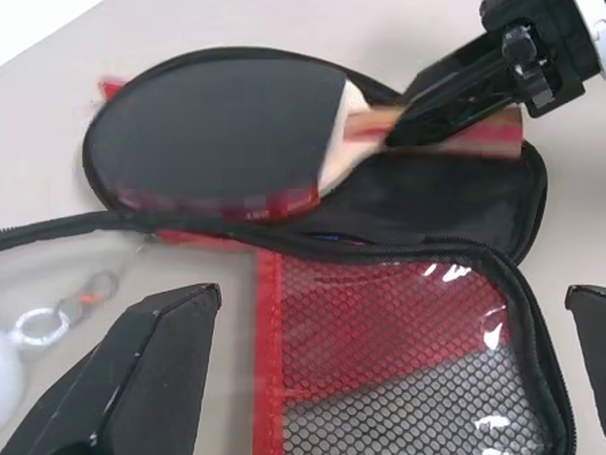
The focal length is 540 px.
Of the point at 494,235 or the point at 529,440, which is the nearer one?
the point at 529,440

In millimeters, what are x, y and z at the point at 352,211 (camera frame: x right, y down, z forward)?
(26, -8, 269)

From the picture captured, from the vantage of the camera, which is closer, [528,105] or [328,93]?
[528,105]

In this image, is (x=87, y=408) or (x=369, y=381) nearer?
(x=87, y=408)

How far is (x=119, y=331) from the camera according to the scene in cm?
7.6

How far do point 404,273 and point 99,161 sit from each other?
17.4cm

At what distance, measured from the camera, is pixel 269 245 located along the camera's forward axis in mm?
241

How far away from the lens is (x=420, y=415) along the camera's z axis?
188mm

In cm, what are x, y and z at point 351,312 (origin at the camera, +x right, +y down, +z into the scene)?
(2.0, 3.5, 21.9)

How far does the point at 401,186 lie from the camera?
0.914 feet

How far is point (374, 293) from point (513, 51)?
0.121 m

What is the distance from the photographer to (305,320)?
0.216 meters

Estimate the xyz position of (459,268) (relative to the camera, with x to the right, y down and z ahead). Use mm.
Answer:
(69, 18, 228)

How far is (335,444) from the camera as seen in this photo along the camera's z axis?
0.592 ft

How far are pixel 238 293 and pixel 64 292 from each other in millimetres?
78

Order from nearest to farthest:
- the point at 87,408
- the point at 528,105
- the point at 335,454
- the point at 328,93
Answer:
the point at 87,408, the point at 335,454, the point at 528,105, the point at 328,93

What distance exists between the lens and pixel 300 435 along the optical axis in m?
0.183

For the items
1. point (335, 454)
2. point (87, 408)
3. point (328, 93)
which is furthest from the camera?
point (328, 93)

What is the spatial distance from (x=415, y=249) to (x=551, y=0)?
4.74 inches

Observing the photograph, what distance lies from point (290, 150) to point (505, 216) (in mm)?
119

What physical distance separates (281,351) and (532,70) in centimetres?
16.3

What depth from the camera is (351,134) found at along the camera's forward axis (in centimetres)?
29.0

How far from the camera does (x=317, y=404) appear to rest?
192mm
